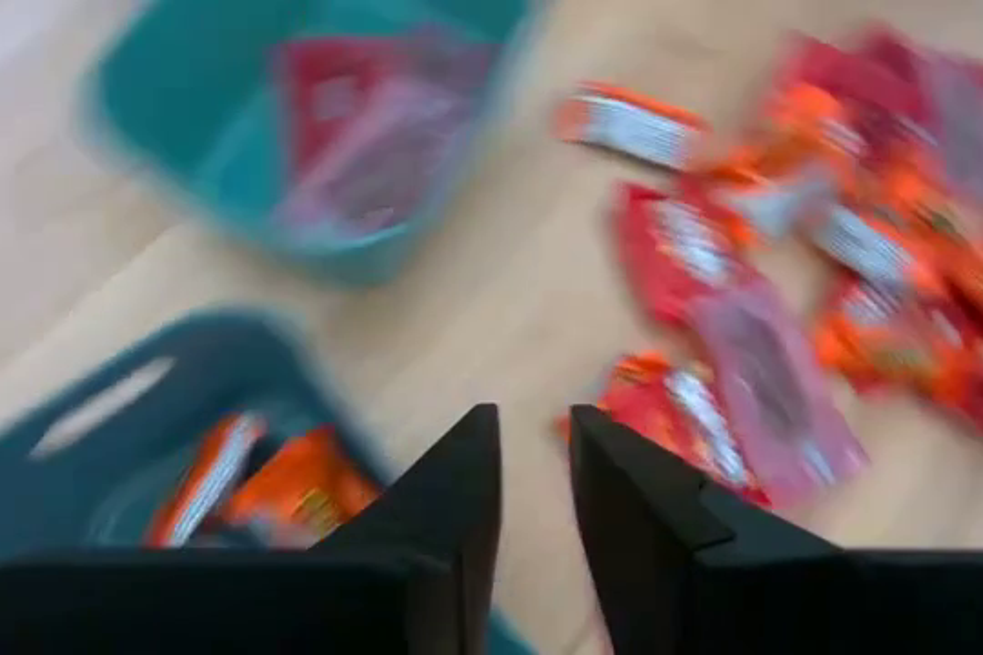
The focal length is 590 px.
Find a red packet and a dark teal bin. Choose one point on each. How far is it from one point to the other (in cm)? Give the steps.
Red packet: at (761, 388), depth ≈ 30.1 cm
Dark teal bin: at (182, 91), depth ≈ 28.1 cm
Difference across the image ≈ 32.1 cm
Depth difference = 30.1 − 28.1 = 2.0 cm
Total distance = √(difference across the image² + depth difference²) = √(32.1² + 2.0²) = 32.2 cm
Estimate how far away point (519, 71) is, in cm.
35.3
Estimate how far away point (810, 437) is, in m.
0.297
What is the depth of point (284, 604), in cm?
3.5
